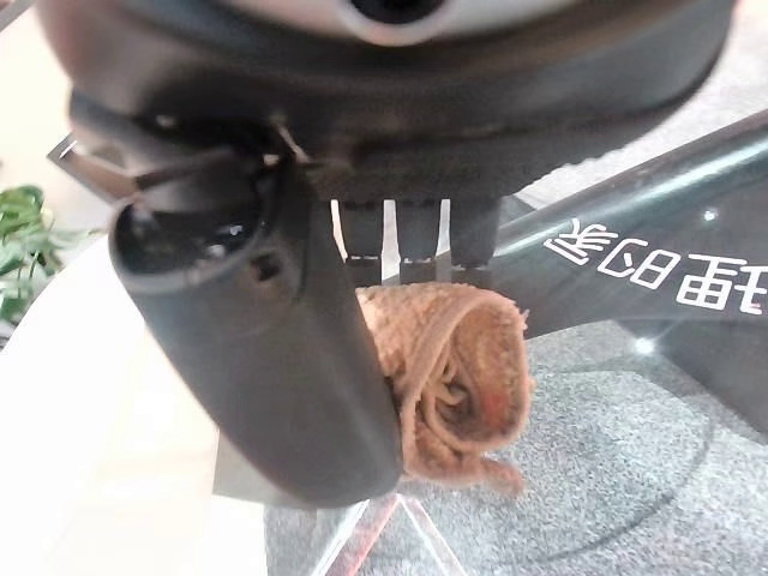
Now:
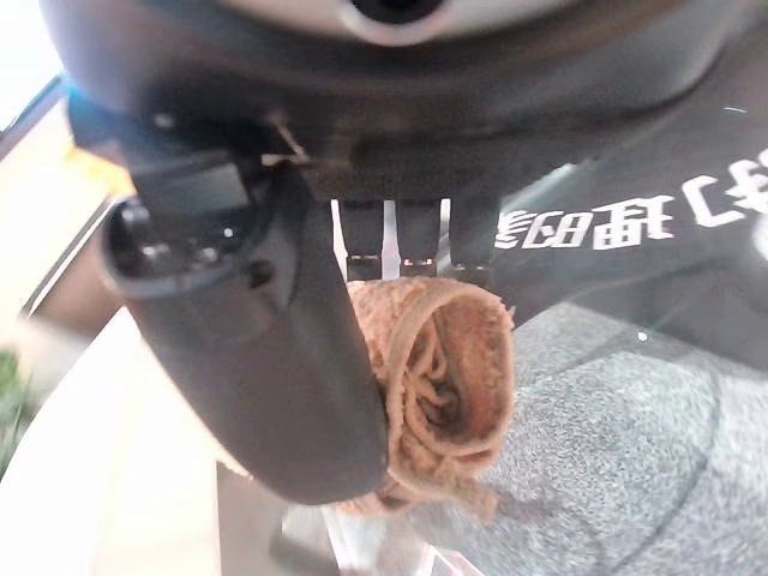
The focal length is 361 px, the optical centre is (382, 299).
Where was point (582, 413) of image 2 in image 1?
[571, 416]
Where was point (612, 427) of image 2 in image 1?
[595, 438]
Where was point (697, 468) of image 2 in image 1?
[662, 500]
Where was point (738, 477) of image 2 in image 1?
[697, 521]
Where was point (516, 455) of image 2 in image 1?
hidden
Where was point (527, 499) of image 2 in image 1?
hidden
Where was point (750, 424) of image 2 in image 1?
[728, 478]
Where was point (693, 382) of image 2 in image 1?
[690, 422]
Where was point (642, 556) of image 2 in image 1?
[581, 556]
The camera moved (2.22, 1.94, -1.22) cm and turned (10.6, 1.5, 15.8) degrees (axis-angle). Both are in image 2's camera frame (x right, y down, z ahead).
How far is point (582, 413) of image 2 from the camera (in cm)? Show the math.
In image 1: (571, 416)
Lens distortion: small
Corrected for the turn = (571, 416) rotated by (-10.6, -1.5, -15.8) degrees = (606, 432)
Disparity in x = 606 − 582 = 24 px
Pixels from centre = 606 − 382 = 224 px
Depth = (focal length × move right − pixels from centre × move ahead) / disparity = (361 × 2.22 − 224 × (-1.22)) / 24 = (801.42 − (-273.28)) / 24 = 1074.7 / 24 = 44.8 cm
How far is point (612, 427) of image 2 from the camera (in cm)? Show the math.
In image 1: (595, 438)
Lens distortion: small
Corrected for the turn = (595, 438) rotated by (-10.6, -1.5, -15.8) degrees = (639, 448)
Disparity in x = 639 − 612 = 27 px
Pixels from centre = 639 − 382 = 257 px
Depth = (focal length × move right − pixels from centre × move ahead) / disparity = (361 × 2.22 − 257 × (-1.22)) / 27 = (801.42 − (-313.54)) / 27 = 1114.96 / 27 = 41.3 cm
